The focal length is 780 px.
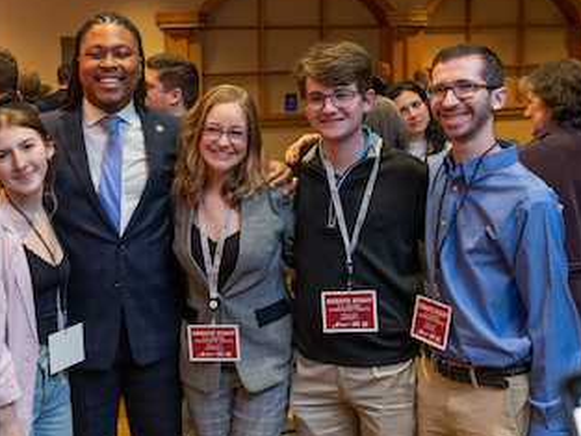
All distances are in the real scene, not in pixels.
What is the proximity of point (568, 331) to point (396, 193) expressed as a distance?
56cm

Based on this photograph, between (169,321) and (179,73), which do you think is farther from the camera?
(179,73)

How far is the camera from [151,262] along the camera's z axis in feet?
7.66

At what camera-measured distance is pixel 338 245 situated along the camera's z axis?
225cm

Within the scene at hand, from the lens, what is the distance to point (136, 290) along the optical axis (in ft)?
7.57

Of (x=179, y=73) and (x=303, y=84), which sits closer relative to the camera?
(x=303, y=84)

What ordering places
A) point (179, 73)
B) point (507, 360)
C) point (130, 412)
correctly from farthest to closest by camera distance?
point (179, 73) → point (130, 412) → point (507, 360)

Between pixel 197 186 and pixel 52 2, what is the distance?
670 cm

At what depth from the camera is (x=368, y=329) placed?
7.27ft

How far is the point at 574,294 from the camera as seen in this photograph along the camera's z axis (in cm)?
298

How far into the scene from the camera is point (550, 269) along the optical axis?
2.00 metres

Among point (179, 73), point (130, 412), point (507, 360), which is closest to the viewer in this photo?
point (507, 360)

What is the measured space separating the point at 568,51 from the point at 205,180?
10.2m

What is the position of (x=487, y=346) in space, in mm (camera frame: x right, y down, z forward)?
(479, 316, 2041)

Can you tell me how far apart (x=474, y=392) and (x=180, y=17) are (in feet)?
24.0

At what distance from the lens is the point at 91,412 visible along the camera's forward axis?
7.76ft

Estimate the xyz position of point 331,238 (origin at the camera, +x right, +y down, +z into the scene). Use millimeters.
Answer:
(109, 56, 2252)

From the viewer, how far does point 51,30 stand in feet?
26.8

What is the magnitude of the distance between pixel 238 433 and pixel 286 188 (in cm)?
73

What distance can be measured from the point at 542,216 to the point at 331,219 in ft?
1.82

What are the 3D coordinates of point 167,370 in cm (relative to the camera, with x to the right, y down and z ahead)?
(-38, 47, 239)

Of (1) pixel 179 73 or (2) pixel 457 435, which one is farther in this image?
(1) pixel 179 73

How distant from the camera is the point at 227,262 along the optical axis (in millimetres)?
2253
